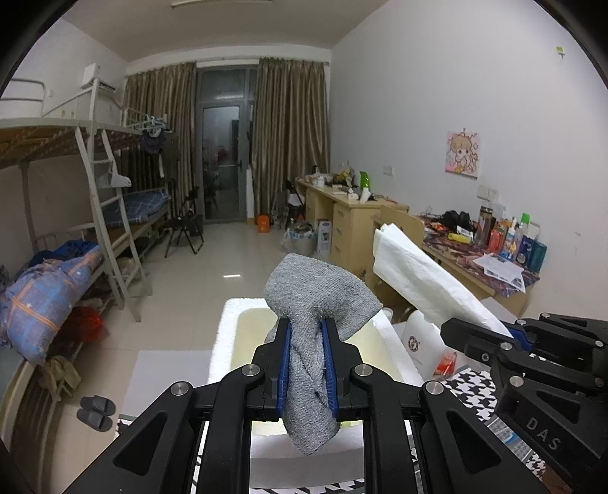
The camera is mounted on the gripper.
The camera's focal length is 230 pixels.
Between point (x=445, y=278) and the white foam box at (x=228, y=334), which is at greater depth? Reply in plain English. Comparing the white foam box at (x=228, y=334) and point (x=445, y=278), the more distant object is the white foam box at (x=228, y=334).
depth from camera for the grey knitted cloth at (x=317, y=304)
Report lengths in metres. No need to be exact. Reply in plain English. In camera coordinates, the grey knitted cloth at (x=317, y=304) has a depth of 0.12 m.
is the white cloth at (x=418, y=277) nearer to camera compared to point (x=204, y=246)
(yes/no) yes
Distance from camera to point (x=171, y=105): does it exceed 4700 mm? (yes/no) no
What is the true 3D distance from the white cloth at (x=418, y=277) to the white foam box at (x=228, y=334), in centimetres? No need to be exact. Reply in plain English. Measured point to point, the white cloth at (x=418, y=277) and the white foam box at (x=228, y=334) are 17 cm apart.
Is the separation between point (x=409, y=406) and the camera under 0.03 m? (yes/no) no
